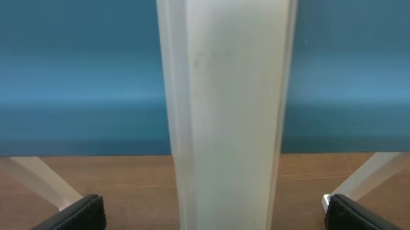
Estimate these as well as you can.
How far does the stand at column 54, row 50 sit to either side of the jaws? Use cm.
4.6 cm to the left.
